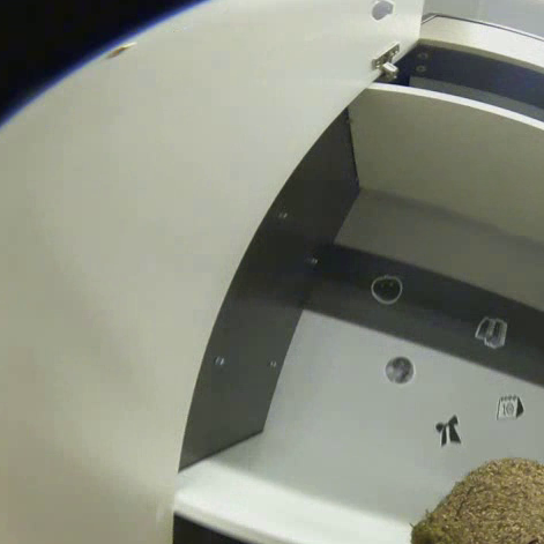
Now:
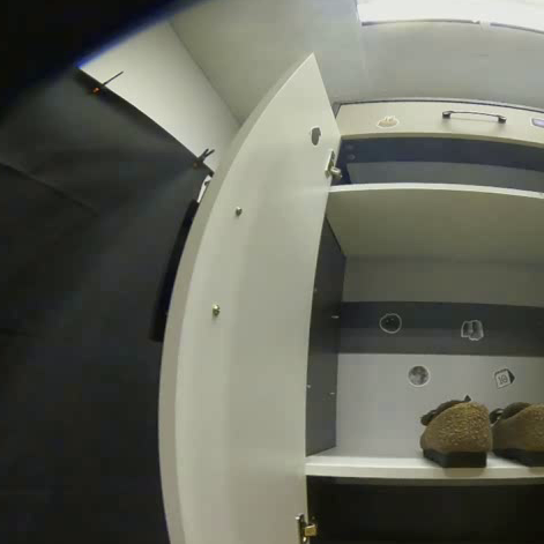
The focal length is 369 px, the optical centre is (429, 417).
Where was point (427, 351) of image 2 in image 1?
[423, 341]
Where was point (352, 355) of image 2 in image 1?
[321, 317]
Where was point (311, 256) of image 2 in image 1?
[292, 158]
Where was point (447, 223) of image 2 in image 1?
[520, 180]
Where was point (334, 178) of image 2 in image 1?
[383, 75]
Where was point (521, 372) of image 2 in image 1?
[533, 406]
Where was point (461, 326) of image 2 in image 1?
[479, 322]
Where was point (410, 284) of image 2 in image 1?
[433, 247]
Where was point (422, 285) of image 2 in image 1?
[448, 253]
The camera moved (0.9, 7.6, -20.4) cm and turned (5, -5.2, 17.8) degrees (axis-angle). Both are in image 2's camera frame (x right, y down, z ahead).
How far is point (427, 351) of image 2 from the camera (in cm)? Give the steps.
Same point in image 1: (423, 341)
Lens distortion: too large to triangulate
Depth by eye ~ 72.2 cm
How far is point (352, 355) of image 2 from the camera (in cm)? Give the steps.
Same point in image 1: (321, 317)
Lens distortion: too large to triangulate
Depth by eye ~ 71.8 cm
